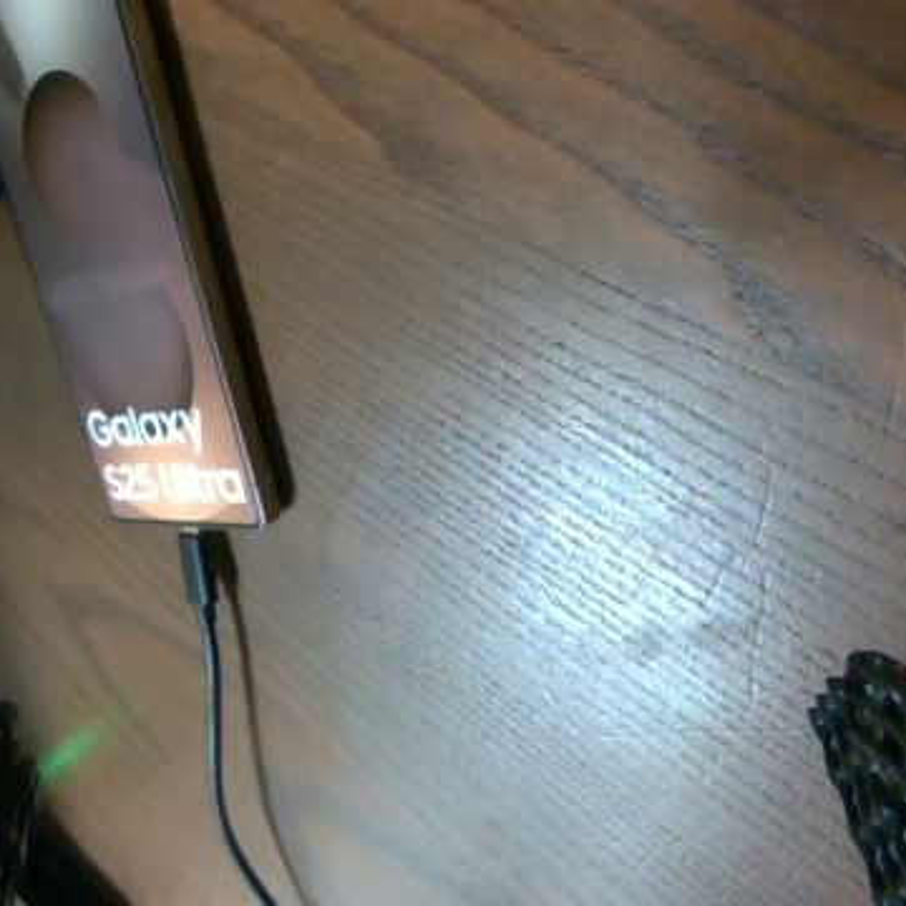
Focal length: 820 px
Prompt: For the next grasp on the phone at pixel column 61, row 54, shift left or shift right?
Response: left

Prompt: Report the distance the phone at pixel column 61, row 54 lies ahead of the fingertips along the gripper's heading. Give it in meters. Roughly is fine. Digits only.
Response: 0.17

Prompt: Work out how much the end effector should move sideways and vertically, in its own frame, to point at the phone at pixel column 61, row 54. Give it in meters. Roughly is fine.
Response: 0.09 to the left, 0.08 up

